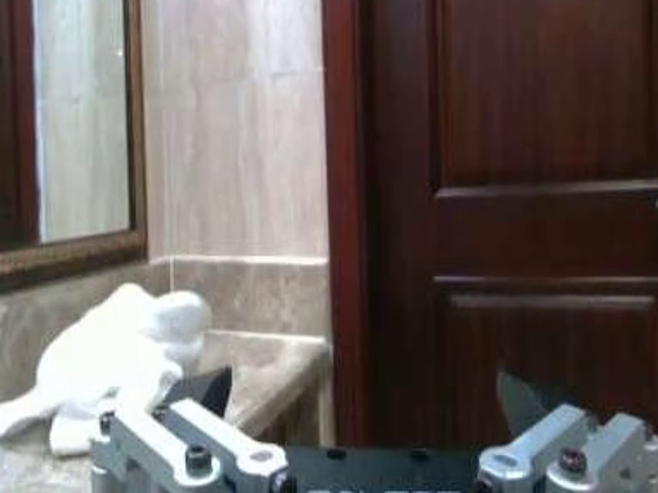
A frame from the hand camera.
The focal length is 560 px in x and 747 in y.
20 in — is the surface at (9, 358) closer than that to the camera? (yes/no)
no
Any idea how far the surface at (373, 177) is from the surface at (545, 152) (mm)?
About 343 mm.
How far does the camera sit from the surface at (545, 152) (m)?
Depth: 1.087 m.
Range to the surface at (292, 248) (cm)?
It's about 116.3 cm away.
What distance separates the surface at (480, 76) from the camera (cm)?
I'd say 111.3 cm.
